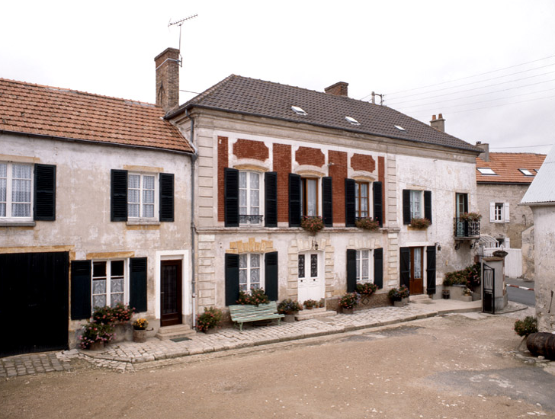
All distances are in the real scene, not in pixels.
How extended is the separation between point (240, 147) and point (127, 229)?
15.4 feet

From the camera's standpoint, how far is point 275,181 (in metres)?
16.3

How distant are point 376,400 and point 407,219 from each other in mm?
12292

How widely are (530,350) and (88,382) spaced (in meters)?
11.0

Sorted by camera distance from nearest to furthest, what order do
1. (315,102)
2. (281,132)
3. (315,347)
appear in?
1. (315,347)
2. (281,132)
3. (315,102)

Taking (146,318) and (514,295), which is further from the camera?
(514,295)

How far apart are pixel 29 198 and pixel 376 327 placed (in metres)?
11.7

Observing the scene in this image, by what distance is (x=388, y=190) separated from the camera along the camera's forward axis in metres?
19.7

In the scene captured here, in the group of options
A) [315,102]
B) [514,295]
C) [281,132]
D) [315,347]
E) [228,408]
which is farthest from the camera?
[514,295]

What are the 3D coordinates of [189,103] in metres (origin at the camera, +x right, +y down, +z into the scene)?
(-2.84, -3.44, 14.80)

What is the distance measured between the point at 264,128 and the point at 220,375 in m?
8.86

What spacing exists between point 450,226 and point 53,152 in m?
17.2

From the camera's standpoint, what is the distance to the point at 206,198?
14.8m

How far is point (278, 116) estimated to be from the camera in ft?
54.3

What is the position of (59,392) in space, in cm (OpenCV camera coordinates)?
(-444, 374, 934)

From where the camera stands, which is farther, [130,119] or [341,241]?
[341,241]

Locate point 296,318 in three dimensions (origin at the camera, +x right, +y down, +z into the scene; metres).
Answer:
(0.70, 3.92, 16.43)

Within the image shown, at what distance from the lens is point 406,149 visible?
20378mm

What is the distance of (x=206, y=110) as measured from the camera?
1482cm

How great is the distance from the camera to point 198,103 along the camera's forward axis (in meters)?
14.8

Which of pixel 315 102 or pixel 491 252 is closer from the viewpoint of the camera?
pixel 315 102

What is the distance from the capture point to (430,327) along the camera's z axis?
53.3 ft

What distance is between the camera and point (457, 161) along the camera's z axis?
72.5 ft
